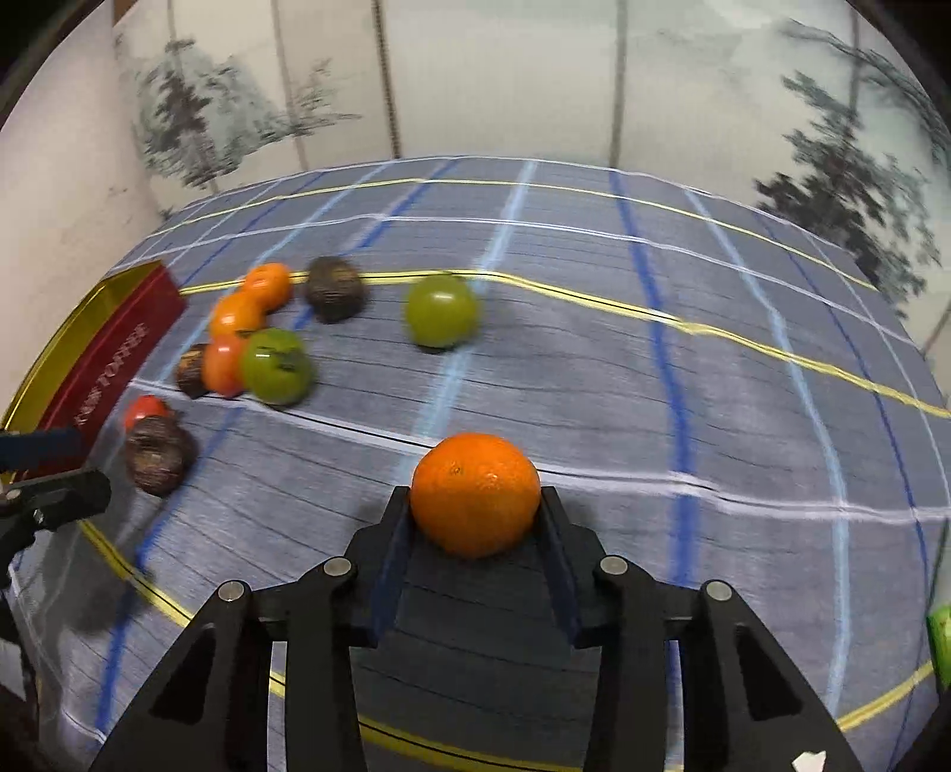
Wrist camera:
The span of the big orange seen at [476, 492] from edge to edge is 4 centimetres.
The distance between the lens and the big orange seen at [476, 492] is 10 centimetres.
